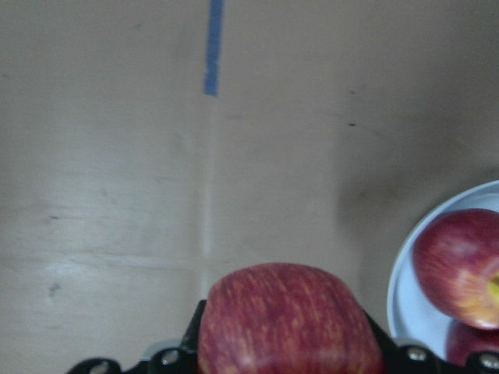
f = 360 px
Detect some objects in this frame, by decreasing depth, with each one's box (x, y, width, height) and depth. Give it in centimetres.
1. white bowl: [387, 181, 112, 178]; 29.2 cm
2. blue tape strip: [204, 0, 20, 97]; 26.6 cm

